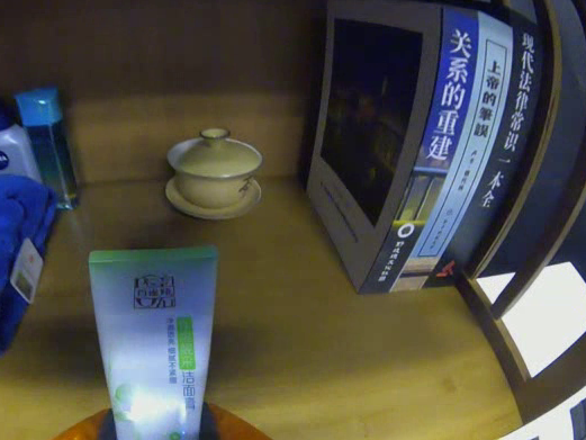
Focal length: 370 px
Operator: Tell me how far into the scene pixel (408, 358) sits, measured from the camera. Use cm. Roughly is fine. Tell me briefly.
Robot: From where the picture was taken, pixel (408, 358) is about 26 centimeters away.
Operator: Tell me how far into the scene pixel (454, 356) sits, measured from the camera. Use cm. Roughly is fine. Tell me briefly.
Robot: From where the picture was taken, pixel (454, 356) is about 26 centimeters away.
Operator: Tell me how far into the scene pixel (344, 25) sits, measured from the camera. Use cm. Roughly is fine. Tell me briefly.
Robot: From where the picture was taken, pixel (344, 25) is about 29 centimeters away.
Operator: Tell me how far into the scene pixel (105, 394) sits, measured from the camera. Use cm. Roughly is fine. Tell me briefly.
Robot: From where the picture was taken, pixel (105, 394) is about 18 centimeters away.
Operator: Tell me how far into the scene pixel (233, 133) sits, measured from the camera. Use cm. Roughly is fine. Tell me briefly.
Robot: From where the picture was taken, pixel (233, 133) is about 41 centimeters away.
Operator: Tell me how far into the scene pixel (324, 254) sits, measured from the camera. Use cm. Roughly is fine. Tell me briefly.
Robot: From where the picture was taken, pixel (324, 254) is about 34 centimeters away.
